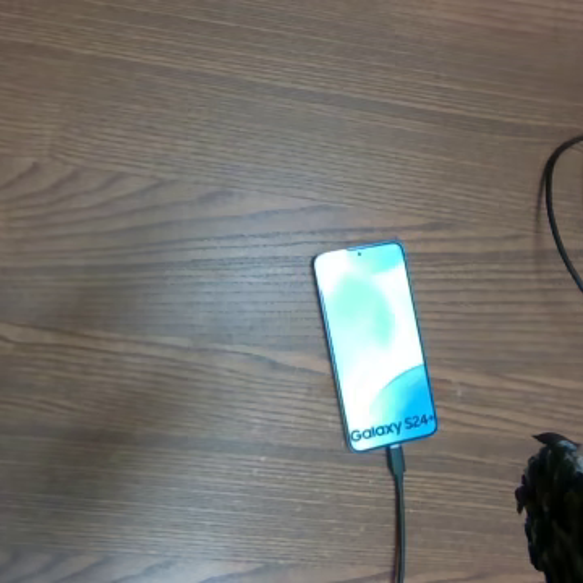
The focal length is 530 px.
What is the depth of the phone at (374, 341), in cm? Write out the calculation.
Actual span ≈ 15.6 cm
Opposite edges: (356, 246), (394, 442)
Span in pixels = √((394 - 356)² + (442 - 246)²) = 200 px
Distance from the camera = focal length · actual span / span in pixels = 530 · 15.6 / 200 = 41.3 cm
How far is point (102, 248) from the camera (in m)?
0.395
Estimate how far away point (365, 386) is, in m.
0.412
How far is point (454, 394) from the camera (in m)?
0.430
